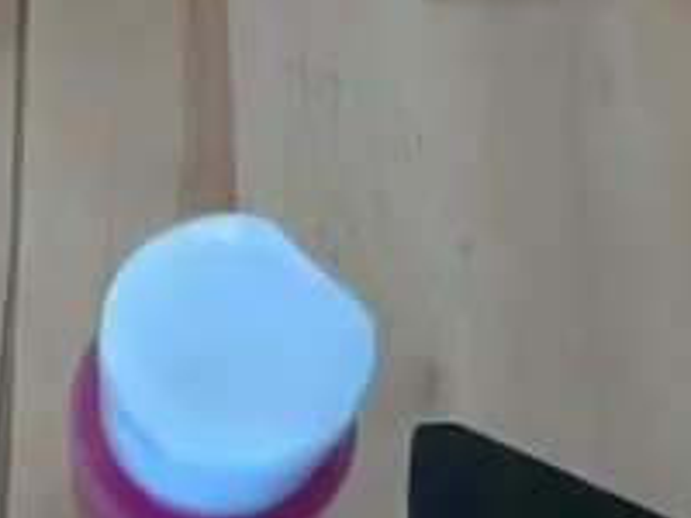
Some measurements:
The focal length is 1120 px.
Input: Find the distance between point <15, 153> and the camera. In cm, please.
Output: 22.2 cm or so.
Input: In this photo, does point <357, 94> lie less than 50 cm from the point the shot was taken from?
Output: Yes
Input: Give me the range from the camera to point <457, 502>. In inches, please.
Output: Estimated at 3.9 in.
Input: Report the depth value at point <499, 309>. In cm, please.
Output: Close to 23.0 cm.
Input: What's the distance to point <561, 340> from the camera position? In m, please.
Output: Estimated at 0.230 m.
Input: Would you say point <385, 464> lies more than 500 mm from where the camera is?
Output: No
